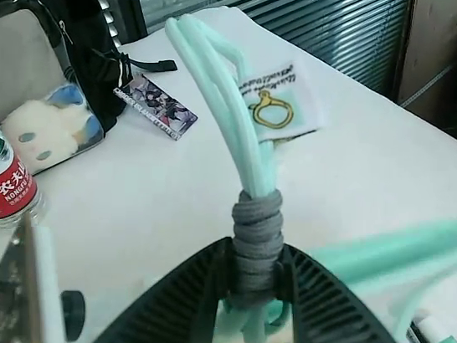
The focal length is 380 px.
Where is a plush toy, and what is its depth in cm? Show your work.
Position in the image: (47, 130)
Opposite edges: (37, 101), (67, 158)
Size in the image = sqrt((67 - 37)^2 + (158 - 101)^2) = 64 px
Physical size: about 6.8 cm
Distance = focal length * physical size / size in the image = 380 * 6.8 / 64 = 40.4 cm
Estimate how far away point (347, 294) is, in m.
0.105
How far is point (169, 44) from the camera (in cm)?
59.3
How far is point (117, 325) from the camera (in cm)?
9.0
